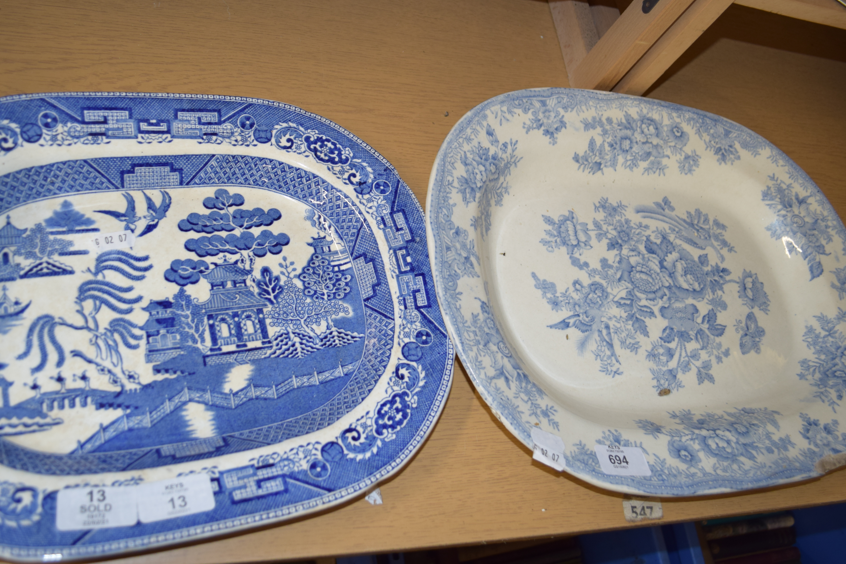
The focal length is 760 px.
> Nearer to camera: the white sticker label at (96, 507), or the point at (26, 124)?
the white sticker label at (96, 507)
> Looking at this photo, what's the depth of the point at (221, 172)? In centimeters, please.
roughly 73.1 centimeters
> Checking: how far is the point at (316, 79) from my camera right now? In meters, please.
roughly 0.827 meters
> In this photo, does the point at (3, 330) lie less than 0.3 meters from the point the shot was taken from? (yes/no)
no
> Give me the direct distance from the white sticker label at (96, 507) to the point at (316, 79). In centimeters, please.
roughly 47.8 centimeters
